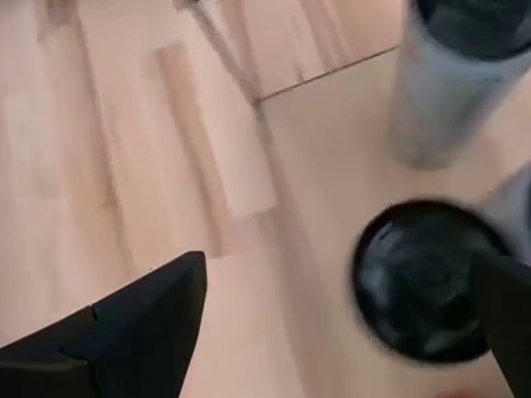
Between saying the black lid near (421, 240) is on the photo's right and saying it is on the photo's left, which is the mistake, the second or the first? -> the second
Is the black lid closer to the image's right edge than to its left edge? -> yes
